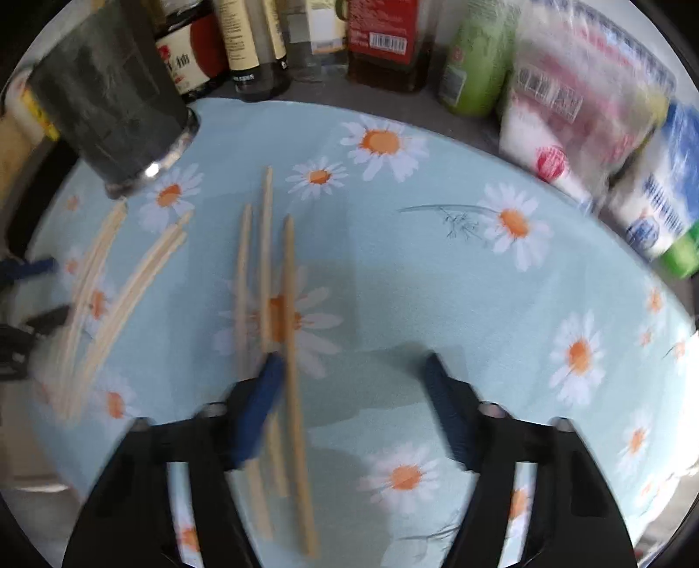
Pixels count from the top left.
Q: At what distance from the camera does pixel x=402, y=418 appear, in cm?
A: It's 11.6 cm away.
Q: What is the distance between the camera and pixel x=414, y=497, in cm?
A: Roughly 10.3 cm.
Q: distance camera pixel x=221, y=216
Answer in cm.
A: Its depth is about 15.0 cm.
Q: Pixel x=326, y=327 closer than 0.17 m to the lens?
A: yes
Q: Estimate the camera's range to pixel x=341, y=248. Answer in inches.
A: About 5.6 in from the camera.
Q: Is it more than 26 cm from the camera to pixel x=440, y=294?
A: no
